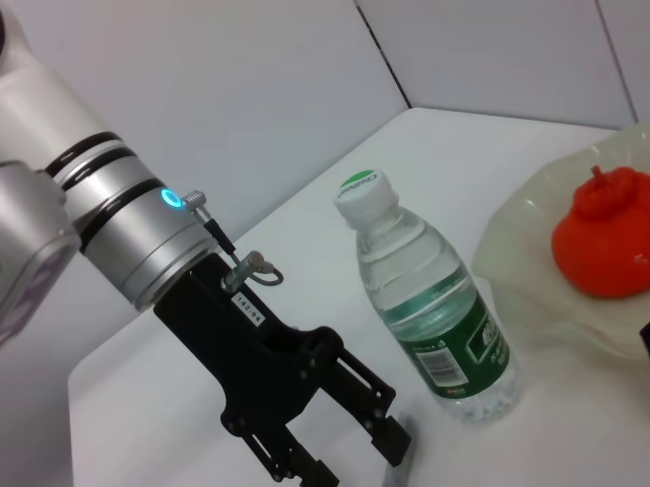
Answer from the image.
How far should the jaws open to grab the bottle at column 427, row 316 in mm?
58mm
